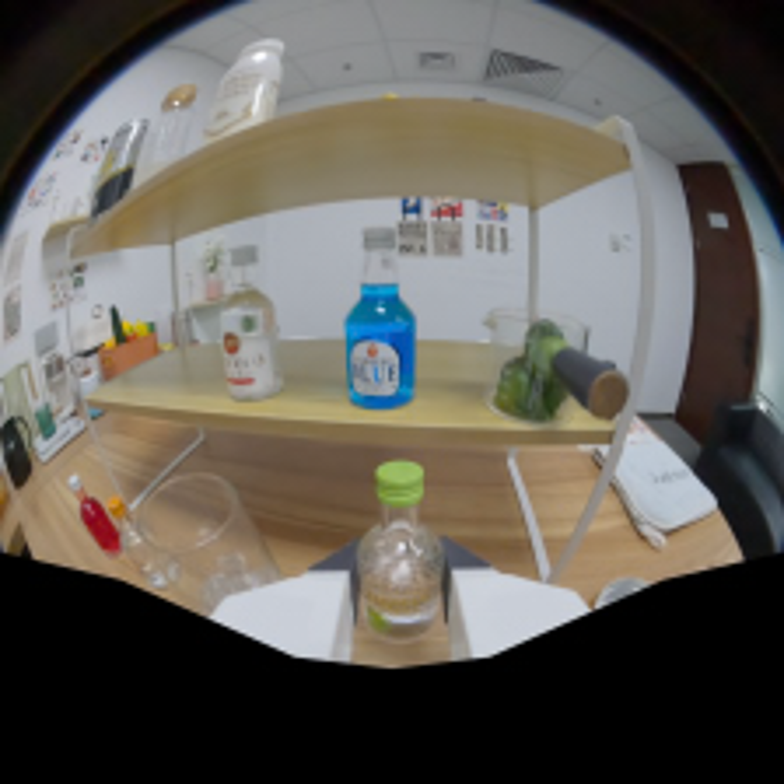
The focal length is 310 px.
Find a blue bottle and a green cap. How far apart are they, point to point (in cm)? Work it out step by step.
Blue bottle: at (379, 330), depth ≈ 15.3 cm
Green cap: at (397, 484), depth ≈ 9.4 cm
Difference across the image ≈ 6.1 cm
Depth difference = 15.3 - 9.4 = 5.9 cm
Total distance = √(difference across the image² + depth difference²) = √(6.1² + 5.9²) = 8.5 cm
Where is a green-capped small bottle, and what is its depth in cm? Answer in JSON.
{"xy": [411, 572], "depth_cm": 9.5}
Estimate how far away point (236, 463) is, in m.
0.380
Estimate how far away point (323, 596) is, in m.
0.075
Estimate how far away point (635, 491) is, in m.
0.264
